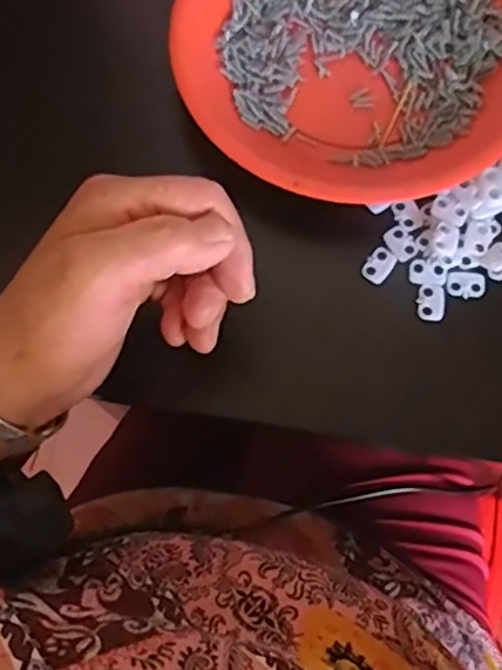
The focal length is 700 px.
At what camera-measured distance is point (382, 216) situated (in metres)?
0.368

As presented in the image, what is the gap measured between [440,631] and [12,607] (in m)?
0.238

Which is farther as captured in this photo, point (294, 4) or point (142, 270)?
point (294, 4)

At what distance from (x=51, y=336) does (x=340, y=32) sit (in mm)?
256

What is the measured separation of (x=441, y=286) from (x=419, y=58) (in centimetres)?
13.2

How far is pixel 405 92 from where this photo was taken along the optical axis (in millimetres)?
381

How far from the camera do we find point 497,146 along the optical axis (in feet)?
1.137

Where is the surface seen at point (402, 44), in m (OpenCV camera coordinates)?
(0.084, -0.160, 0.389)

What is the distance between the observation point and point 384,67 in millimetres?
387

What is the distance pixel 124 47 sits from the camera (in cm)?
48.9

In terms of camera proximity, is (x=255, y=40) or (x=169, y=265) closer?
(x=169, y=265)

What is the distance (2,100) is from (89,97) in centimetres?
5.8

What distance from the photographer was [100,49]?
1.588 feet

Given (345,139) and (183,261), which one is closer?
(183,261)

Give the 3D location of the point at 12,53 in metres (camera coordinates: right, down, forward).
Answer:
(-0.154, -0.181, 0.459)

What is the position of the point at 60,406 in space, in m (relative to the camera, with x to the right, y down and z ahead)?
(-0.077, 0.029, 0.283)

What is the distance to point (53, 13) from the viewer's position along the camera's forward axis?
0.459 metres

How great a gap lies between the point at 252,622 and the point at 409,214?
21.4cm

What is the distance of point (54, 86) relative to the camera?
1.585 ft

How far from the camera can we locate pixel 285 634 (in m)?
0.286

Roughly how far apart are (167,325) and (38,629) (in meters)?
0.131
